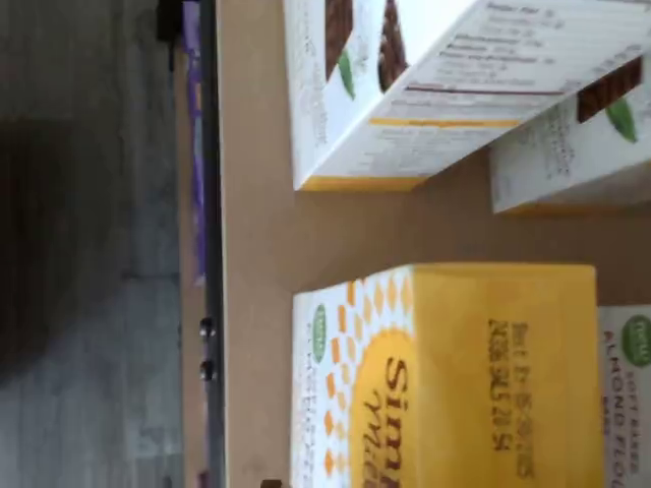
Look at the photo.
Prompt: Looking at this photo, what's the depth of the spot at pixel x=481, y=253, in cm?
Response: Roughly 27.9 centimetres.

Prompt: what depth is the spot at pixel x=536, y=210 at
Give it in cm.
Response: It's 27.4 centimetres away.

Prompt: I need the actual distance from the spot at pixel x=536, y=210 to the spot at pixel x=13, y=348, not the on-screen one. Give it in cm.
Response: 83.3 centimetres

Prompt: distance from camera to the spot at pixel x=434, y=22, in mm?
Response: Maybe 121 millimetres.

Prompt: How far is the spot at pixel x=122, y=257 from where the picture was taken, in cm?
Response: About 93.6 centimetres.

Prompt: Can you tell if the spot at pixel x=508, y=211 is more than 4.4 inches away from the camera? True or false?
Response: true

